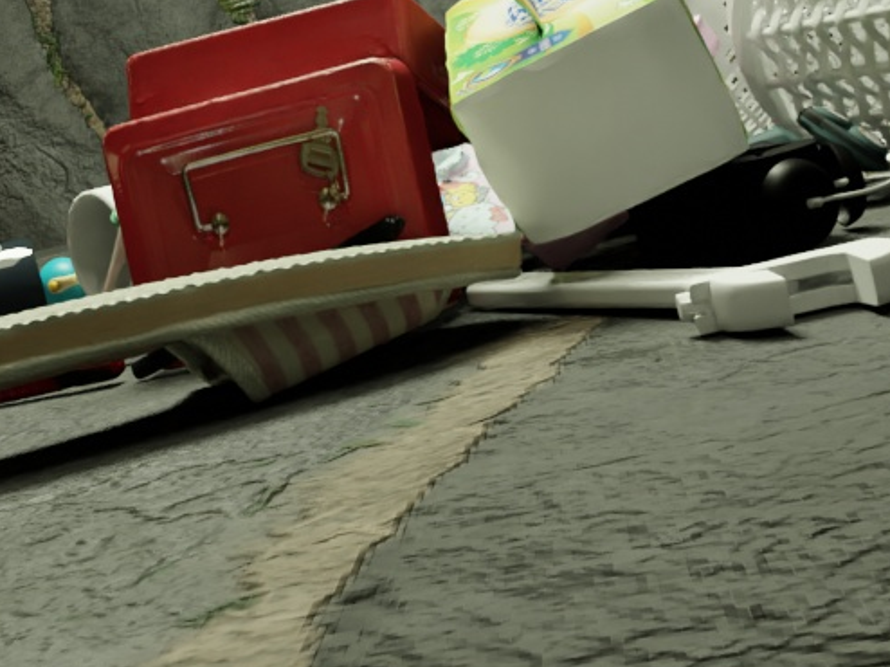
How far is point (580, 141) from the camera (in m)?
0.859
